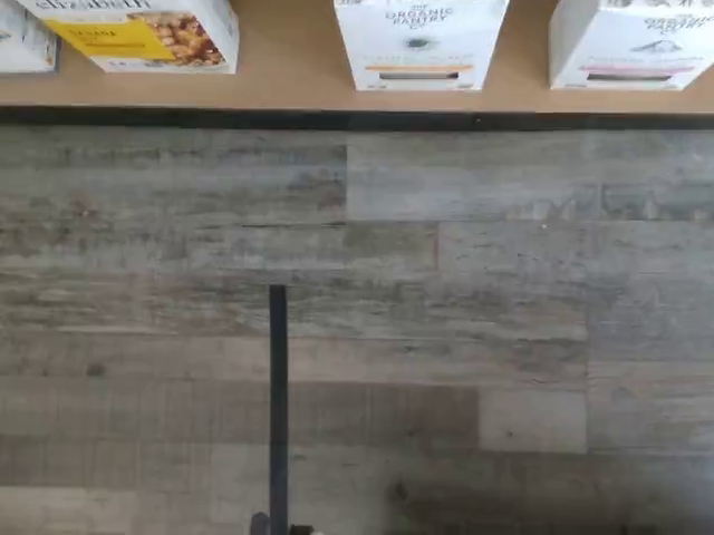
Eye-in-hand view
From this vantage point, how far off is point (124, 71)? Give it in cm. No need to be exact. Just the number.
65
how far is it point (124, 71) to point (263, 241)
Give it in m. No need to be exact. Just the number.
0.21
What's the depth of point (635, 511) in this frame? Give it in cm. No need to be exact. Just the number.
68
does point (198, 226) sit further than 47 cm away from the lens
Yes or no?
yes
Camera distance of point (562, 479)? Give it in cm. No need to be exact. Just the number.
68
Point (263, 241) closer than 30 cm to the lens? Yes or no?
no
